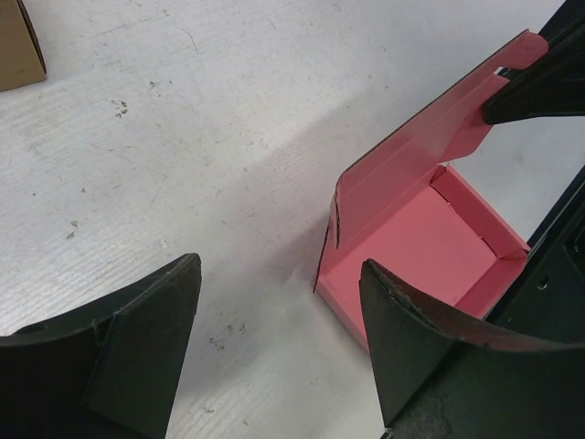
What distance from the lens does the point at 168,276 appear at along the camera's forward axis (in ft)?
0.378

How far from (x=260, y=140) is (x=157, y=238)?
0.313 feet

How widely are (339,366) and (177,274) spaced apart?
0.498 feet

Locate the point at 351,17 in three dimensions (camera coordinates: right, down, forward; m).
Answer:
(0.053, -0.179, 0.311)

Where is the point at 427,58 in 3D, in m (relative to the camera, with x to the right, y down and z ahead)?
(0.129, -0.156, 0.337)

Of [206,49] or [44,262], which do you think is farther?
[206,49]

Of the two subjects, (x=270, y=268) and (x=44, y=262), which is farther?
(x=270, y=268)

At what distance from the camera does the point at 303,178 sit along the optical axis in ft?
0.833

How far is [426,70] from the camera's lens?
332 mm

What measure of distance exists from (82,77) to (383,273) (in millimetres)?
208

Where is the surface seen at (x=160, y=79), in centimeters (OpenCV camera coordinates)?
(-8.4, -9.3, 23.0)

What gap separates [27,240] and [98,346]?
0.147 metres

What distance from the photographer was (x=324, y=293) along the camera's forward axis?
230mm

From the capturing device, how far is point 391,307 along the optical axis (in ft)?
0.322

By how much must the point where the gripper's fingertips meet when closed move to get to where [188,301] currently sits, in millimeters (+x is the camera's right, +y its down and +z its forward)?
(-33, 12, -16)

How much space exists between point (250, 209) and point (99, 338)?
16.5cm

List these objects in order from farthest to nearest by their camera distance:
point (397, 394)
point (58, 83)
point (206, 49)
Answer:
point (206, 49), point (58, 83), point (397, 394)

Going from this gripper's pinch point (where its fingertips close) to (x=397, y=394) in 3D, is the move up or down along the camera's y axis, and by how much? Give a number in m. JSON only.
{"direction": "down", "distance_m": 0.027}

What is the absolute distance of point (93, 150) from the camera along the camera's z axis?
205 millimetres

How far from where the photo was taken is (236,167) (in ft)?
0.775

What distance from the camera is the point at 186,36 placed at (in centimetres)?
24.5

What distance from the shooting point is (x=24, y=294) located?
177 mm

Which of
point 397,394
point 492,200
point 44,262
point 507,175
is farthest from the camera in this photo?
point 507,175

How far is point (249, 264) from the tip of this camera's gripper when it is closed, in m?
0.078

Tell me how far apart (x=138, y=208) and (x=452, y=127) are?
185 millimetres

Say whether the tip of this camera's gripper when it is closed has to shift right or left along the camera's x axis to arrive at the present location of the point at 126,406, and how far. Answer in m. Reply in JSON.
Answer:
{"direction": "left", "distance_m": 0.034}

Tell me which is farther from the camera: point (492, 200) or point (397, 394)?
point (492, 200)
